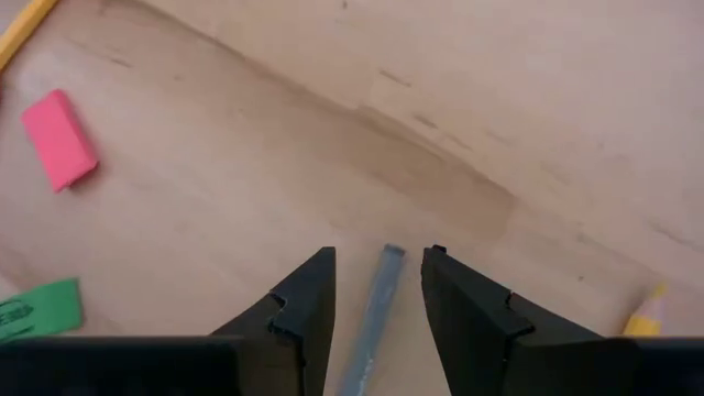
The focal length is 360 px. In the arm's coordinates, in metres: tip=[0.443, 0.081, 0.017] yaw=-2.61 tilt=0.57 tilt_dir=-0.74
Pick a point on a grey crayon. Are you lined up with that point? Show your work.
Grey crayon: pixel (375, 314)
Spot straight below the gripper: (389, 262)
Gap right in the picture: about -0.004 m
Gap up in the picture: about -0.019 m
Picture right, in the arm's axes = (cos(yaw), sin(yaw)) = (cos(-2.61), sin(-2.61)) = (-0.862, -0.507)
Picture up, in the arm's axes = (-sin(yaw), cos(yaw)) = (0.507, -0.862)
Move = gap right * picture right + gap up * picture up = -0.004 * (-0.862, -0.507) + (-0.019) * (0.507, -0.862) = (-0.006, 0.018) m
Goal = tip + move = (0.443, 0.081) + (-0.006, 0.018) = (0.437, 0.099) m
Length of the move = sqrt((-0.006)^2 + 0.018^2) = 0.019 m
Lined up (within 0.02 m)? 0.019 < 0.02, so yes
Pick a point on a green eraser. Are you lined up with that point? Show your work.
Green eraser: pixel (35, 310)
Spot straight below the gripper: (389, 262)
Gap right in the picture: about -0.144 m
Gap up in the picture: about -0.021 m
Picture right, in the arm's axes = (cos(yaw), sin(yaw)) = (cos(-2.61), sin(-2.61)) = (-0.862, -0.507)
Picture up, in the arm's axes = (-sin(yaw), cos(yaw)) = (0.507, -0.862)
Move = gap right * picture right + gap up * picture up = -0.144 * (-0.862, -0.507) + (-0.021) * (0.507, -0.862) = (0.113, 0.091) m
Goal = tip + move = (0.443, 0.081) + (0.113, 0.091) = (0.556, 0.172) m
Length of the move = sqrt(0.113^2 + 0.091^2) = 0.145 m
Lined up (within 0.02 m)? 0.145 >= 0.02, so no
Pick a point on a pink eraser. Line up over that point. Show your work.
Pink eraser: pixel (58, 139)
Spot straight below the gripper: (389, 262)
Gap right in the picture: about -0.145 m
Gap up in the picture: about 0.053 m
Picture right, in the arm's axes = (cos(yaw), sin(yaw)) = (cos(-2.61), sin(-2.61)) = (-0.862, -0.507)
Picture up, in the arm's axes = (-sin(yaw), cos(yaw)) = (0.507, -0.862)
Move = gap right * picture right + gap up * picture up = -0.145 * (-0.862, -0.507) + 0.053 * (0.507, -0.862) = (0.152, 0.028) m
Goal = tip + move = (0.443, 0.081) + (0.152, 0.028) = (0.595, 0.109) m
Length of the move = sqrt(0.152^2 + 0.028^2) = 0.155 m
Lined up already (within 0.02 m)? 0.155 >= 0.02, so no
